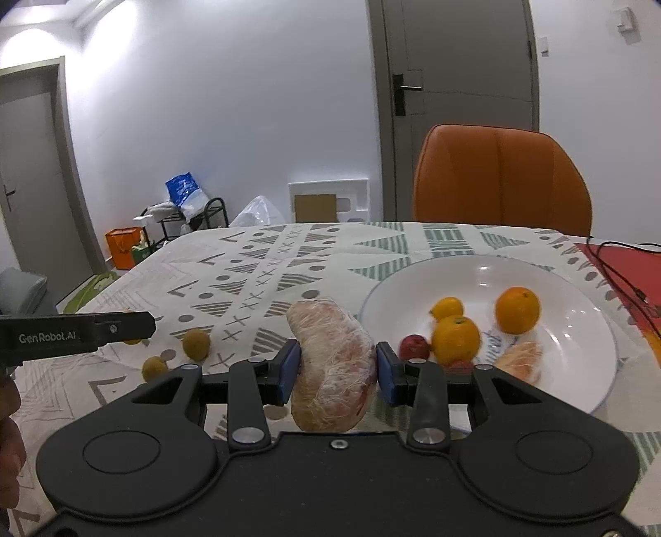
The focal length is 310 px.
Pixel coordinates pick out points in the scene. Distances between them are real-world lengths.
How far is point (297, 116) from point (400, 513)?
1.777m

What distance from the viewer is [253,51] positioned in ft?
4.512

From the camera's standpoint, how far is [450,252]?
37.3 centimetres

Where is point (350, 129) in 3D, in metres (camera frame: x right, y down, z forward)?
(0.054, -0.771, 1.535)

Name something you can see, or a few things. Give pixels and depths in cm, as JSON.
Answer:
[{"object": "plate", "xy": [578, 314], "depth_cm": 20.7}]

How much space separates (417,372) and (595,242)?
20.53 inches

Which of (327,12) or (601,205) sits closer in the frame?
(601,205)

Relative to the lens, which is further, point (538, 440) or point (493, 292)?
point (493, 292)

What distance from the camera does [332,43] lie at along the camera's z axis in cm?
130.5

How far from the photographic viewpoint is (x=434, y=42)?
3.950 feet

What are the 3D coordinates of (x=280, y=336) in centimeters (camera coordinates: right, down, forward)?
(-5.3, 5.7, 26.6)

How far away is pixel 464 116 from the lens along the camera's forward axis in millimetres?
1370

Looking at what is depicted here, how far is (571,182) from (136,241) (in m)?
2.533

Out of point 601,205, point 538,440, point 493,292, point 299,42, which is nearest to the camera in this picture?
point 538,440

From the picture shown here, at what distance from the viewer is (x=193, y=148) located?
172.9 centimetres

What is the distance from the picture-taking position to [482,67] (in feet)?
3.977

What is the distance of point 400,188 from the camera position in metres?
1.634

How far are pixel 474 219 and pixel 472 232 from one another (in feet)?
0.844
